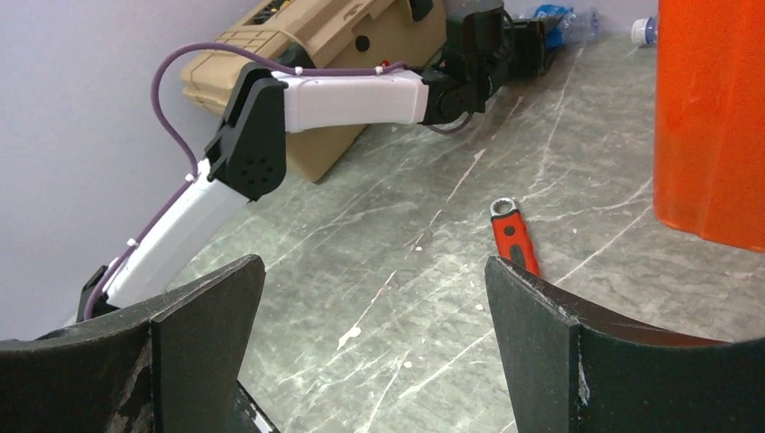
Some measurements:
Robot, is the orange-tinted bottle under 400 millimetres from your finger tips? Write 1 for yes and 0 for no. -> 1
the red-handled wrench less than 700 millimetres from the end effector fingertips
Write 1 for yes and 0 for no. -> 1
